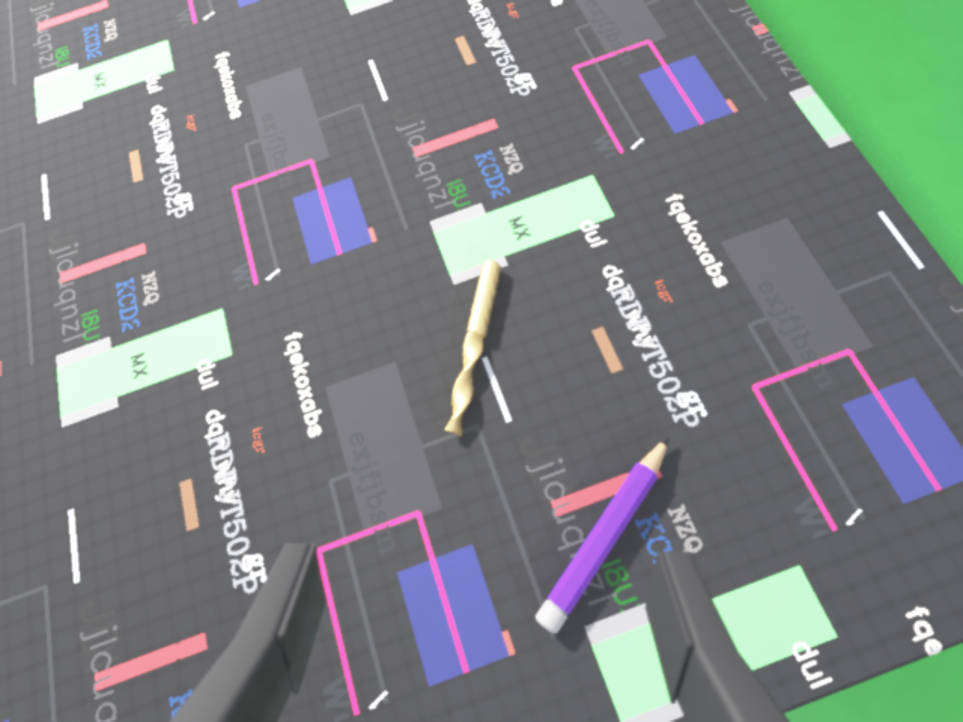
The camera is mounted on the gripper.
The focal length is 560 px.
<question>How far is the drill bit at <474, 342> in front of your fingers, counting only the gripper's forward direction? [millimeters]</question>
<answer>149 mm.</answer>
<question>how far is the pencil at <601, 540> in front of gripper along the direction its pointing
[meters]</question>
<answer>0.079 m.</answer>
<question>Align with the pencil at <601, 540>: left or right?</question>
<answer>Right.</answer>
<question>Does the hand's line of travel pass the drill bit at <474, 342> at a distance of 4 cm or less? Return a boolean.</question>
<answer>True</answer>
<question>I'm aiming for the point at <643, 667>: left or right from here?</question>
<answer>Right.</answer>
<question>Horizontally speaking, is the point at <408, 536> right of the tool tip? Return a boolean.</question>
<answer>False</answer>
